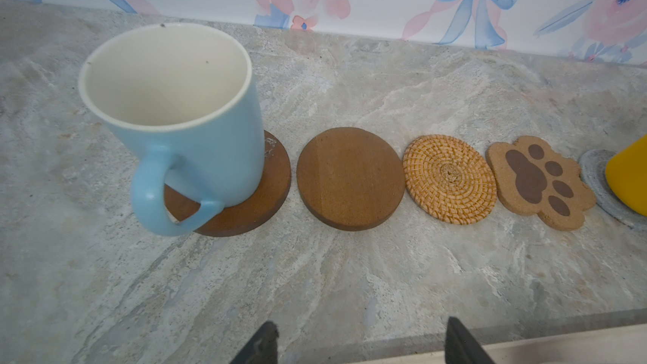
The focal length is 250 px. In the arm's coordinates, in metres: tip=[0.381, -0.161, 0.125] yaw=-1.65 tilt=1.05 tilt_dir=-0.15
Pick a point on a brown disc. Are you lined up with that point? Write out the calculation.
Brown disc: pixel (351, 180)
Going straight down, the gripper lands at: (334, 351)
Offset right in the picture ~ 0.010 m
Offset up in the picture ~ 0.132 m
Picture right, in the arm's axes = (cos(yaw), sin(yaw)) = (cos(-1.65), sin(-1.65)) = (-0.079, -0.997)
Picture up, in the arm's axes = (-sin(yaw), cos(yaw)) = (0.997, -0.079)
Move = offset right * picture right + offset up * picture up = 0.010 * (-0.079, -0.997) + 0.132 * (0.997, -0.079) = (0.131, -0.020) m
Goal = tip + move = (0.381, -0.161) + (0.131, -0.020) = (0.512, -0.181) m
Length of the move = sqrt(0.131**2 + (-0.020)**2) = 0.133 m
Lined up (within 0.02 m)? 0.133 >= 0.02, so no
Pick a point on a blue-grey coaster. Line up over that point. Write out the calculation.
Blue-grey coaster: pixel (593, 161)
Going straight down, the gripper lands at: (334, 351)
Offset right in the picture ~ 0.318 m
Offset up in the picture ~ 0.192 m
Picture right, in the arm's axes = (cos(yaw), sin(yaw)) = (cos(-1.65), sin(-1.65)) = (-0.079, -0.997)
Picture up, in the arm's axes = (-sin(yaw), cos(yaw)) = (0.997, -0.079)
Move = offset right * picture right + offset up * picture up = 0.318 * (-0.079, -0.997) + 0.192 * (0.997, -0.079) = (0.166, -0.332) m
Goal = tip + move = (0.381, -0.161) + (0.166, -0.332) = (0.547, -0.493) m
Length of the move = sqrt(0.166**2 + (-0.332)**2) = 0.371 m
Lined up before the move (within 0.02 m)? 0.371 >= 0.02, so no
